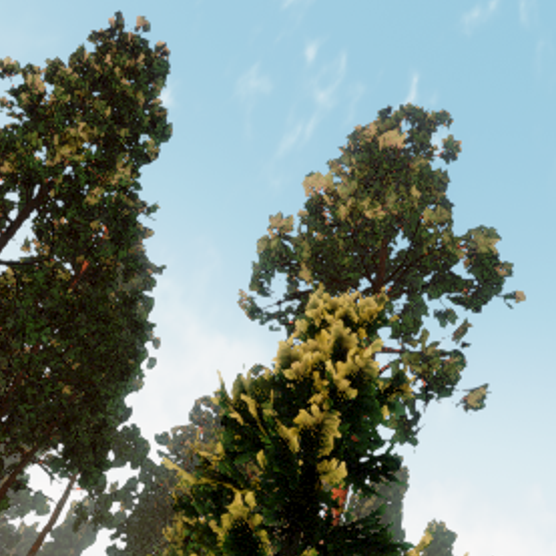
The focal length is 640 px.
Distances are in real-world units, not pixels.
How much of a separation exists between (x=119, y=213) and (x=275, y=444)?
2222 centimetres

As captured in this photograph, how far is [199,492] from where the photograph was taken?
50.0 feet

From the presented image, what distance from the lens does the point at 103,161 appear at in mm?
33287

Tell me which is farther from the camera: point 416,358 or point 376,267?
point 376,267

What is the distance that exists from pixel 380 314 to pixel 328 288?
38.5 metres

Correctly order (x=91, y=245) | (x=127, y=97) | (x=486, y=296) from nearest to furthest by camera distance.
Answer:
(x=127, y=97) → (x=91, y=245) → (x=486, y=296)

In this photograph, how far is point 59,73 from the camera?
106 feet

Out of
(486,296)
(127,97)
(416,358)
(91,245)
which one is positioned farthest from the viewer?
(486,296)

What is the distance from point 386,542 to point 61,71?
27.7 metres

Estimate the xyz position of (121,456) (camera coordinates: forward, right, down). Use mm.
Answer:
(65572, -15671, 17704)

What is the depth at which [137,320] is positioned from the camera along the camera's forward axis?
4578 centimetres

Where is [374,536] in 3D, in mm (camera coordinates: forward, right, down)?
(14701, 2175, 5760)

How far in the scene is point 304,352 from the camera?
15.0 metres

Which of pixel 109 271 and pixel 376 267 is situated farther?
pixel 376 267

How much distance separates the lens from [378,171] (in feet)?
199

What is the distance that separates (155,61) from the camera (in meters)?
37.8

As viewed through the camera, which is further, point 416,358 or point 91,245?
point 416,358

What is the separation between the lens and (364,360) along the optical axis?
13.8 metres

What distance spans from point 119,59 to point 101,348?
17.1 m

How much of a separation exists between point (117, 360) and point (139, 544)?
37.1 m

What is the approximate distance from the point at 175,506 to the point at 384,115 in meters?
62.4

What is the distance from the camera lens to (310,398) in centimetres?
1440

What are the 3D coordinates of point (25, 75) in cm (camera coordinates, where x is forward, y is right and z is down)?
(3181, -1264, -1024)
